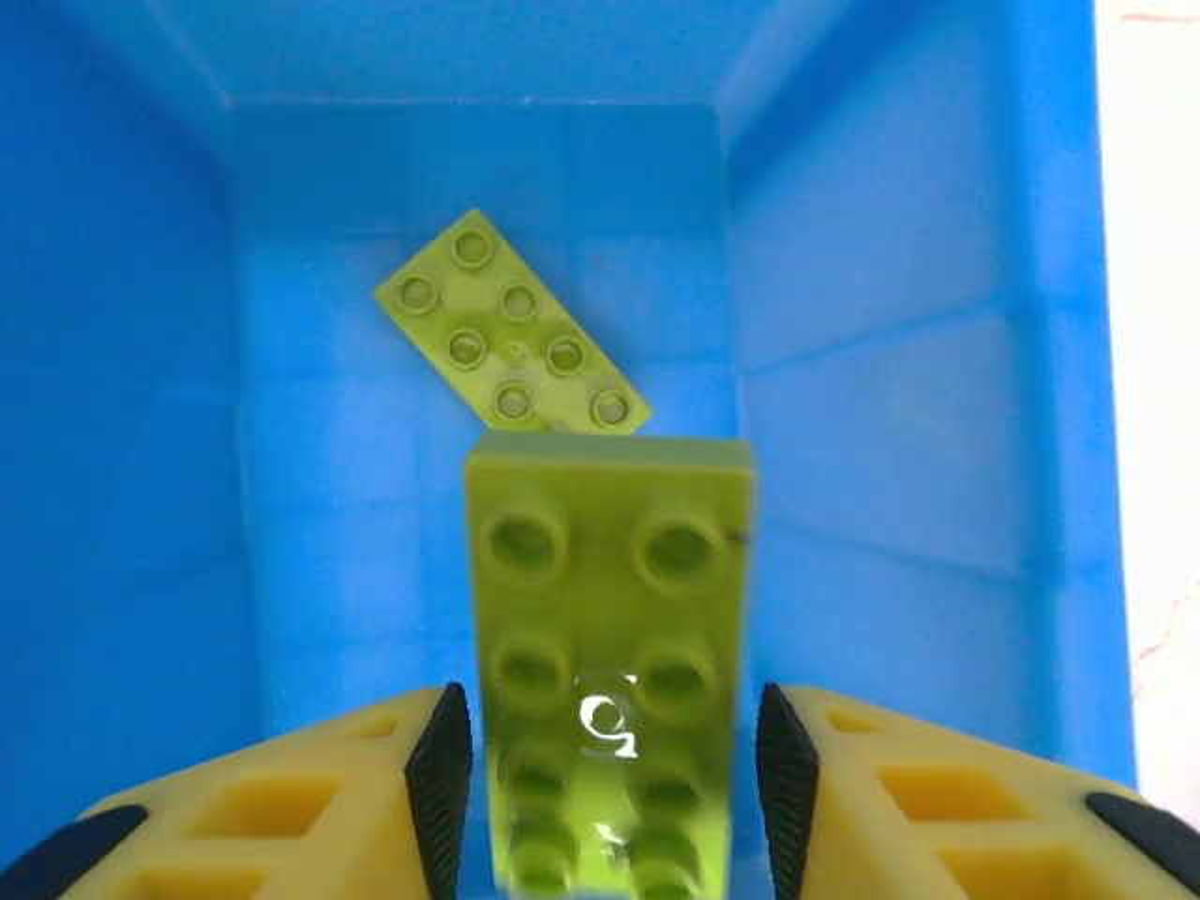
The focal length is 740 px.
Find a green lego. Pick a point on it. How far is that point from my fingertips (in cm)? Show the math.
Where the fingertips would meet: pixel (613, 723), depth ~ 9.4 cm
Green lego: pixel (610, 544), depth ~ 7.9 cm
Ahead = object depth - fingertip depth = 7.9 - 9.4 = -1.5 cm
Right of the fingertips ~ -0.1 cm
Down from the fingertips ~ -2.5 cm
Distance = sqrt(ahead**2 + right**2 + down**2) = sqrt((-1.5)**2 + (-0.1)**2 + (-2.5)**2) = 2.9 cm
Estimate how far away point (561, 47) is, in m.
0.16
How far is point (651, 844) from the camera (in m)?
0.09
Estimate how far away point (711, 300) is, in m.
0.20
